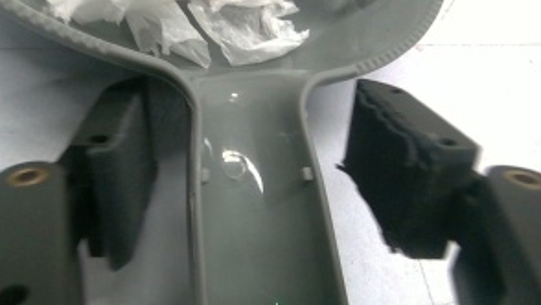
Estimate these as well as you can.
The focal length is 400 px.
* **pixel x=177, y=278 depth (from camera) (centimetres):** 10
* **depth reading for pixel x=194, y=146 (centimetres):** 9
* **pixel x=392, y=278 observed depth (centimetres):** 13
* **camera proximity pixel x=63, y=101 vs pixel x=471, y=13:** pixel x=63, y=101
